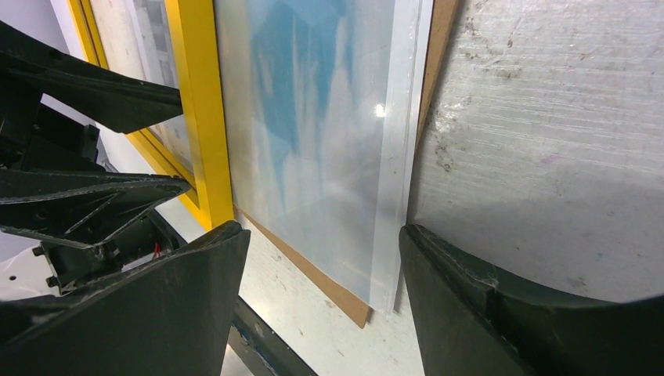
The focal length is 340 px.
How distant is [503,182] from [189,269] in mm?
100

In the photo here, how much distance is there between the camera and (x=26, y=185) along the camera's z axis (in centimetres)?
17.1

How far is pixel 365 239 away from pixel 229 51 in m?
0.135

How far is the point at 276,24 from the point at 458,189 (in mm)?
113

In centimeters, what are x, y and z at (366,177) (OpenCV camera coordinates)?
(1.7, -0.5, 15.6)

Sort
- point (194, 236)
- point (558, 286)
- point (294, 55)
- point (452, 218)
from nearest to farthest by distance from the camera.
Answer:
point (558, 286) < point (452, 218) < point (294, 55) < point (194, 236)

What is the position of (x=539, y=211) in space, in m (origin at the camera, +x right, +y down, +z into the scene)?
(0.067, 0.007, 0.107)

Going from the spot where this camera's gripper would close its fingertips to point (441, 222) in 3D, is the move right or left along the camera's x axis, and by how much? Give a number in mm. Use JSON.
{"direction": "right", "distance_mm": 48}

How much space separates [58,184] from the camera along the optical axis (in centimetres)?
17.9

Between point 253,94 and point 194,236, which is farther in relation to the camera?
point 194,236

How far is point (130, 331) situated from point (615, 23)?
0.124 metres

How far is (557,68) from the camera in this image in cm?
9.0

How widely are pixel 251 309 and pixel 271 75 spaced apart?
26.2cm

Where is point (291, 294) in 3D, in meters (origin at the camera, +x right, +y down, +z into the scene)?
(-0.030, 0.084, 0.268)

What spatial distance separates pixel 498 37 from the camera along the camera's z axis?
0.322ft

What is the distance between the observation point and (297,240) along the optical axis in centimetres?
22.5

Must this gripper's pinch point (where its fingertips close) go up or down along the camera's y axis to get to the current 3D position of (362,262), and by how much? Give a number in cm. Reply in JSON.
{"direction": "down", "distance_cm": 2.1}

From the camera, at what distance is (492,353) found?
6.8cm

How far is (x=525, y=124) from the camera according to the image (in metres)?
0.101

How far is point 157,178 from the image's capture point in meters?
0.201

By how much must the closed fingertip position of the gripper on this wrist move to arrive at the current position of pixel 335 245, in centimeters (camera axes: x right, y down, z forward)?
(0.6, 1.5, 4.5)

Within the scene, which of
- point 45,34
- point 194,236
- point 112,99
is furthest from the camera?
point 45,34

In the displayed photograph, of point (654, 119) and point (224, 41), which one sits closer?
point (654, 119)

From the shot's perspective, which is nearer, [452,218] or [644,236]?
[644,236]

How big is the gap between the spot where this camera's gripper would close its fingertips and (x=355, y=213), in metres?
0.028

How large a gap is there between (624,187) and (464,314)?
0.181 ft

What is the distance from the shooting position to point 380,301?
18.2cm
